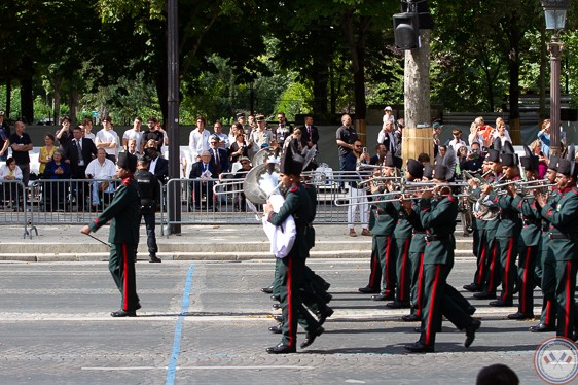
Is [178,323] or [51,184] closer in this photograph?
[178,323]

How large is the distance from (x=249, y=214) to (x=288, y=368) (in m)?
10.2

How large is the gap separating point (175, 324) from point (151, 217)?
515 cm

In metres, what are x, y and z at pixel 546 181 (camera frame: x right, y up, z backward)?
(2.62, 0.11, -11.38)

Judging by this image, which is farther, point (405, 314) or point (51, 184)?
point (51, 184)

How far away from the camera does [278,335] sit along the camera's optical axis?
446 inches

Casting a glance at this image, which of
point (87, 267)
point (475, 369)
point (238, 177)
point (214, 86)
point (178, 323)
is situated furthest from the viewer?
point (214, 86)

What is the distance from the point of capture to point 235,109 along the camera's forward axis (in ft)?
169

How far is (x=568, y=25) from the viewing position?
31.4 metres

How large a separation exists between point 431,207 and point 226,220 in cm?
932

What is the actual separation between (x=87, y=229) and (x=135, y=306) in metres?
0.99

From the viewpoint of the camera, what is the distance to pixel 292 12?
99.8ft

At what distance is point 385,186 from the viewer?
1336 centimetres

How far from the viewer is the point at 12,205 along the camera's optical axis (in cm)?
1958

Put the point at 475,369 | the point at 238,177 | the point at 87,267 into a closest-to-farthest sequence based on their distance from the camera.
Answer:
the point at 475,369
the point at 87,267
the point at 238,177

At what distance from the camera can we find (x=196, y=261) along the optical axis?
17670mm

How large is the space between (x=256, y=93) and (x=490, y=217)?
130 feet

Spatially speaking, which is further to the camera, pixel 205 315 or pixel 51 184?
pixel 51 184

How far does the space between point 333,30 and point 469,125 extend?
508cm

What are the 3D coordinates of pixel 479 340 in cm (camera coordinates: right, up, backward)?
(189, -146, -1110)

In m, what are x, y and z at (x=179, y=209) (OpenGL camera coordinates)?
(-1.91, -0.30, -19.46)

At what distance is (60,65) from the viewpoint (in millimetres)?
37460

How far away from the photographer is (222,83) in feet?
166
